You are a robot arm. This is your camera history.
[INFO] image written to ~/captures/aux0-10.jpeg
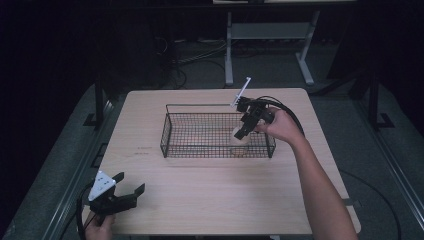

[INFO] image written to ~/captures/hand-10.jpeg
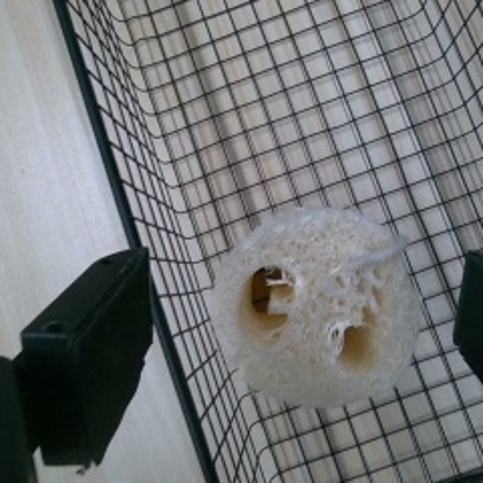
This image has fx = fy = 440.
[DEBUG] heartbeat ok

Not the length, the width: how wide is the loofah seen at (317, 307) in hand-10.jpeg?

0.059 meters

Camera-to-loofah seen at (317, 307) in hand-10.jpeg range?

0.128 meters

